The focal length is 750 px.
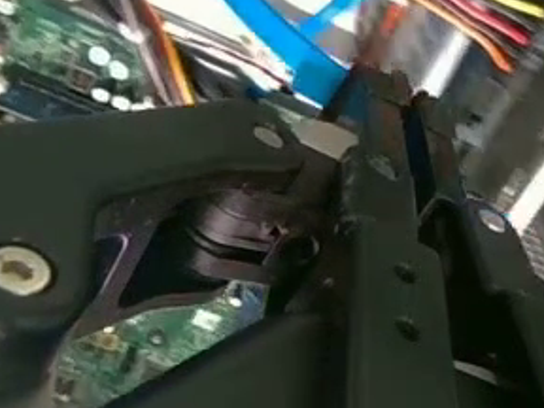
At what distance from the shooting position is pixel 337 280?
0.295 ft

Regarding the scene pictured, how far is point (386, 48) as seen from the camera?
0.26 meters

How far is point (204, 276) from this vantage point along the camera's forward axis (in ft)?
0.36

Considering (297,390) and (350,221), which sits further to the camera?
(350,221)

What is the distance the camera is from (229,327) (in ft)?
1.36

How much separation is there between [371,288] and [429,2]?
11.2 centimetres

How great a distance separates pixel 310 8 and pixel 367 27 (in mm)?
71

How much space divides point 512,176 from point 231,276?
0.11 m

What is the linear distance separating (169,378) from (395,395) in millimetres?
22

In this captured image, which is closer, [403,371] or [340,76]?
[403,371]

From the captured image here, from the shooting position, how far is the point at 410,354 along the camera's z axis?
0.253ft

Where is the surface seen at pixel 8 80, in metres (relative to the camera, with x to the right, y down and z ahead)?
(-0.114, -0.054, 0.335)

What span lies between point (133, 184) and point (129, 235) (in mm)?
10

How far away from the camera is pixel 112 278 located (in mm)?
98

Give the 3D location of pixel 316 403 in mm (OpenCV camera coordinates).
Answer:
(5, 20, 77)

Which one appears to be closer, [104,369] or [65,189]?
[65,189]

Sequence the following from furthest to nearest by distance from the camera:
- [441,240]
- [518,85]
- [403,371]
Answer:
[518,85], [441,240], [403,371]

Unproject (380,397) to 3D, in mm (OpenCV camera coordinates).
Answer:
(10, 18, 70)

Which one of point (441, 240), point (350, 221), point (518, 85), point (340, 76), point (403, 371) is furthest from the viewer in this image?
point (518, 85)

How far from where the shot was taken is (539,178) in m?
0.20

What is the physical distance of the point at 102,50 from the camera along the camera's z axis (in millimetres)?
328

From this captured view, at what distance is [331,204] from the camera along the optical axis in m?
0.11

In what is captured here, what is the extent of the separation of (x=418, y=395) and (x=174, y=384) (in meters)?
0.02
